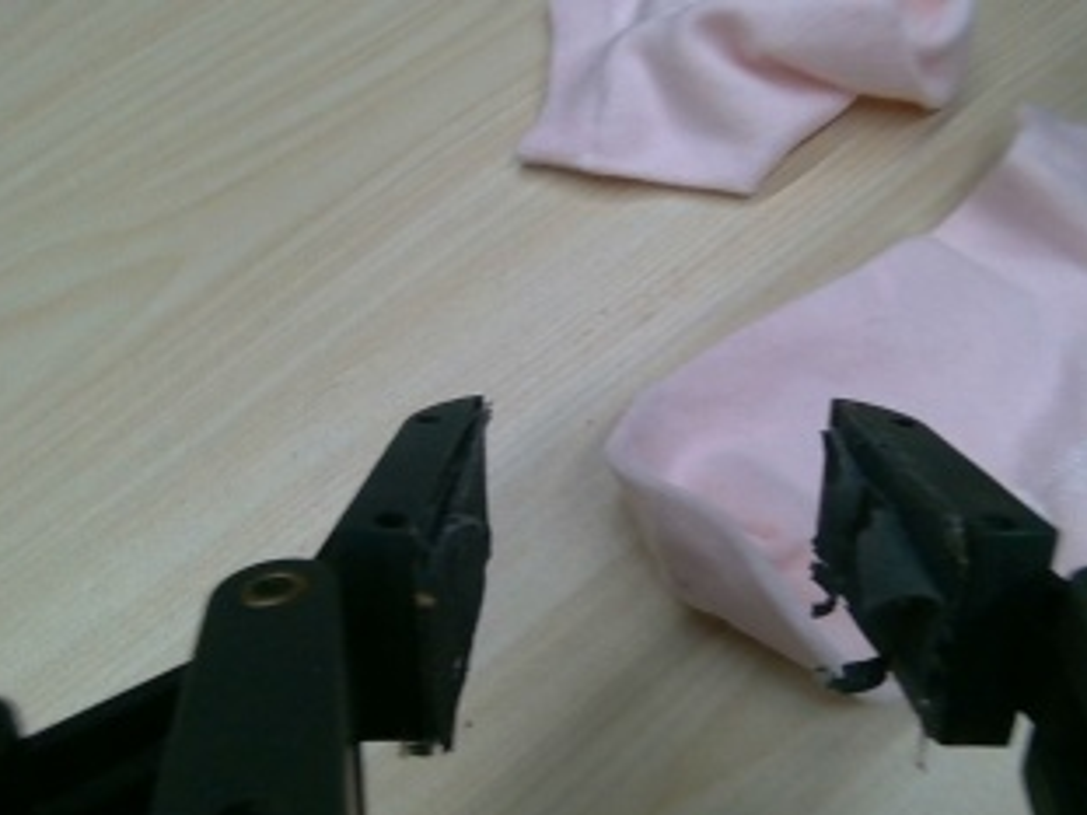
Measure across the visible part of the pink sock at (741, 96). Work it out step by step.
Physical size ≈ 10.5 cm
Edges: (546, 96), (952, 96)
Size in pixels = 952 - 546 = 406 px
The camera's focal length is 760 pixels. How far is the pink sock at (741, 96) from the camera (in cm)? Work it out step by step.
Distance from the camera = focal length × physical size / size in pixels = 760 × 10.5 / 406 = 19.7 cm
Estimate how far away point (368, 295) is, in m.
0.185
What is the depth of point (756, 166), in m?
0.187
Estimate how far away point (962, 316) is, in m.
0.172
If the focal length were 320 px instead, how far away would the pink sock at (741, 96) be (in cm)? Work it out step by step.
Distance from the camera = focal length × physical size / size in pixels = 320 × 10.5 / 406 = 8.3 cm
